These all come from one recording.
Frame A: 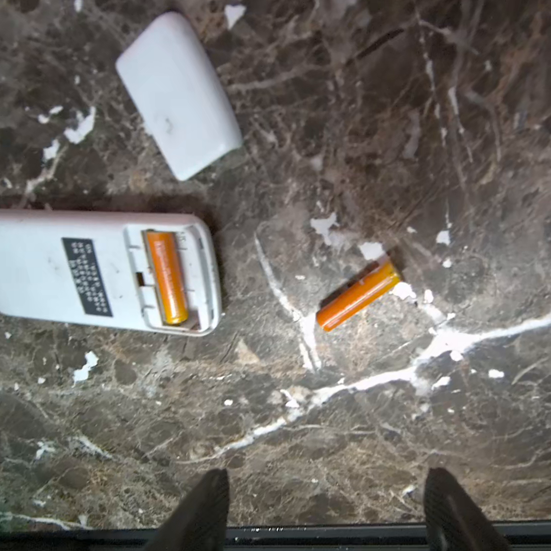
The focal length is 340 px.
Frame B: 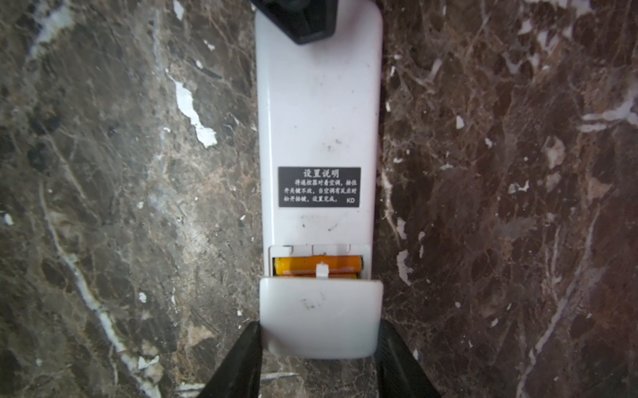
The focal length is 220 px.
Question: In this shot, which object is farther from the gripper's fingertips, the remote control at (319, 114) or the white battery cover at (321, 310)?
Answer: remote control

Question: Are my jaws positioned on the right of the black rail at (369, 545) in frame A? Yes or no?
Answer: No.

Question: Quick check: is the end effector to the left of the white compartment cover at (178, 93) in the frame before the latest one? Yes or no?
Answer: No.

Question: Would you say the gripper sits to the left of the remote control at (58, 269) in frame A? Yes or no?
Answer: No.

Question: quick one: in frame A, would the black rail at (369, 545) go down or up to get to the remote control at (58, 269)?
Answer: up

